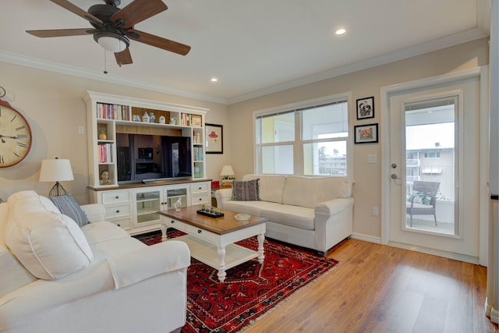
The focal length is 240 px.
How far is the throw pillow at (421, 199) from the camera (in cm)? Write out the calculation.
Edge pixels: (409, 195), (435, 198)
True span ≈ 32.4 cm
Span in the image = √((435 - 409)² + (198 - 195)²) = 26 px
Depth = focal length · true span / span in the image = 240 · 32.4 / 26 = 299.1 cm
